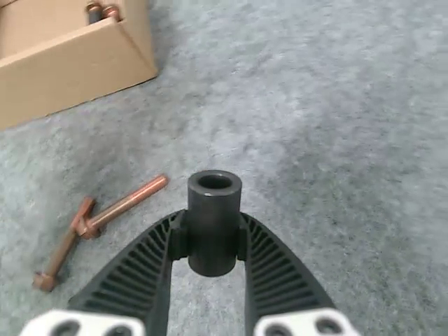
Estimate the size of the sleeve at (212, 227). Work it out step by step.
True size ≈ 4.1 cm
Edge pixels: (211, 276), (215, 170)
Size in the image = √((215 − 211)² + (276 − 170)²) = 106 px
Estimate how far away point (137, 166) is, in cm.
25.7
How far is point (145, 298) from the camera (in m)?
0.084
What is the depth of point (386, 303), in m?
0.184
